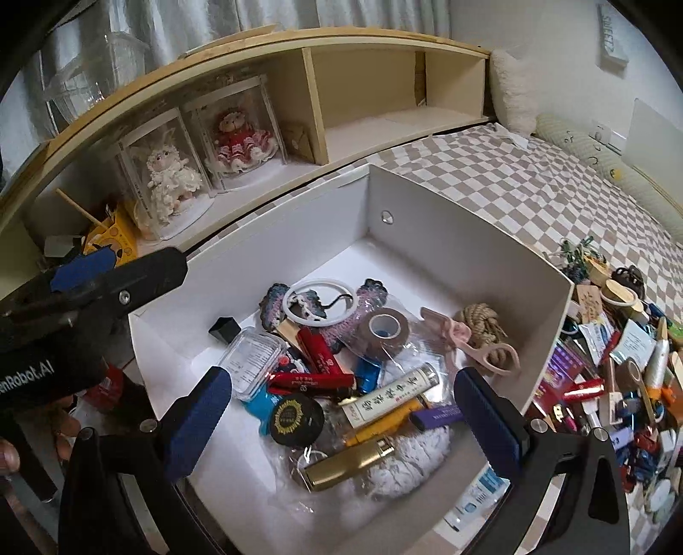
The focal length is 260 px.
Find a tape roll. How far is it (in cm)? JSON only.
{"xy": [383, 332], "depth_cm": 23.8}
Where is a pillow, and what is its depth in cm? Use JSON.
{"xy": [515, 106], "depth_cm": 57.8}
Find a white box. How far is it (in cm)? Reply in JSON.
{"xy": [442, 259], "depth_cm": 29.1}
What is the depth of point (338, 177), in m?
0.270
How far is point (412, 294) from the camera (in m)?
0.312
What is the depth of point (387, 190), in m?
0.296
